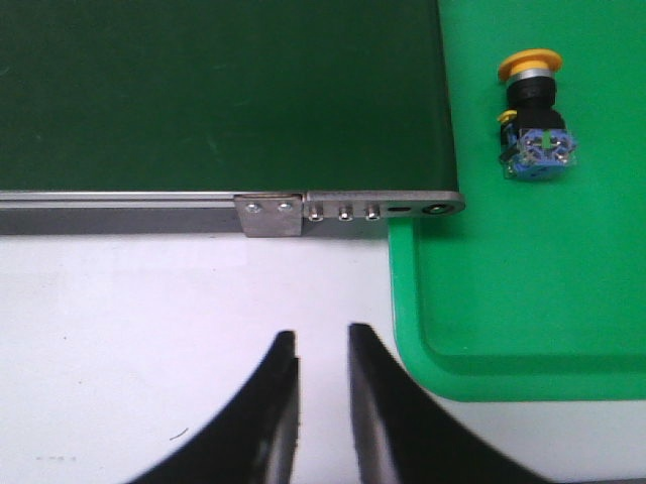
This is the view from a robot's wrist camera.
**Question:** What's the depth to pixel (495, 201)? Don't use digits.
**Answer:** thirty-two centimetres

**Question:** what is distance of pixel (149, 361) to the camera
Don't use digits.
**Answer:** twenty-eight centimetres

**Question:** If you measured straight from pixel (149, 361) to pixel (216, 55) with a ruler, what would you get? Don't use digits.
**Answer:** seventeen centimetres

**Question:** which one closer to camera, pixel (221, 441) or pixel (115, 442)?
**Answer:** pixel (221, 441)

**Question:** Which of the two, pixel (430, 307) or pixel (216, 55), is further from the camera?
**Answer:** pixel (430, 307)

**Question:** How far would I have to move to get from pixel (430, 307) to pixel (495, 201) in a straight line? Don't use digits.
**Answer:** eight centimetres

